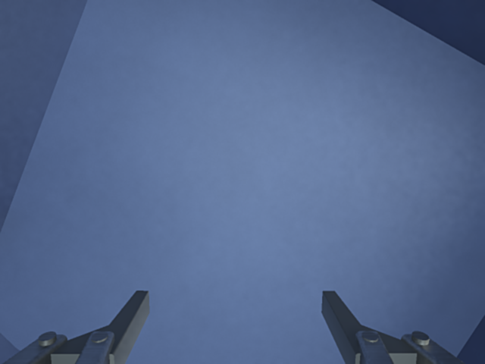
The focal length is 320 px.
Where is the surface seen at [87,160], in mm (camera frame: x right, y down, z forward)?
(-85, -11, 178)

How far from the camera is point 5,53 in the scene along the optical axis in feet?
0.416

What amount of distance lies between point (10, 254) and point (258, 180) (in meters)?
0.149

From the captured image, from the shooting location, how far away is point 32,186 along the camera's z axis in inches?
7.06

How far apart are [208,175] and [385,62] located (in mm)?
114

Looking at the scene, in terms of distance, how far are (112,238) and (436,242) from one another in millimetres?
193

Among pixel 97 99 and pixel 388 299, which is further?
pixel 388 299

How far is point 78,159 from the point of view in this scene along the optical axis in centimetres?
17.8

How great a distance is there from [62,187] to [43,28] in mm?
81

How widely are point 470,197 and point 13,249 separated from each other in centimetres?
26.8

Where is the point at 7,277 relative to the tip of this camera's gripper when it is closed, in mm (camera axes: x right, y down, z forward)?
(-135, 8, 60)

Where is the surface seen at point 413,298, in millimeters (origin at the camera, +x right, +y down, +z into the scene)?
(107, 73, 202)

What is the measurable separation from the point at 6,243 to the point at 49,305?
4.5 centimetres

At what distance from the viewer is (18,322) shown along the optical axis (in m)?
0.194

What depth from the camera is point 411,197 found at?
0.623 ft

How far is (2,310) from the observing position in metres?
0.192

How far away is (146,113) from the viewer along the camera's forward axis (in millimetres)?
175

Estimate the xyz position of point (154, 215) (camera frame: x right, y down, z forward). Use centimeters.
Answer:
(-5.0, 1.9, 18.5)

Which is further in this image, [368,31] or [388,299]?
[388,299]

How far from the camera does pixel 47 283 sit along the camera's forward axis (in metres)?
0.190

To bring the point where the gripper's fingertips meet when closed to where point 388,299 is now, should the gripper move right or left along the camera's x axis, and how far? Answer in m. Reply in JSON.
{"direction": "right", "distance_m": 0.094}

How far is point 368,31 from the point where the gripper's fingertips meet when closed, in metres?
0.152

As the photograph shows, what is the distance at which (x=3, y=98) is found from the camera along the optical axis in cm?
13.7

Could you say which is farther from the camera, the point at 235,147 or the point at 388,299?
the point at 388,299
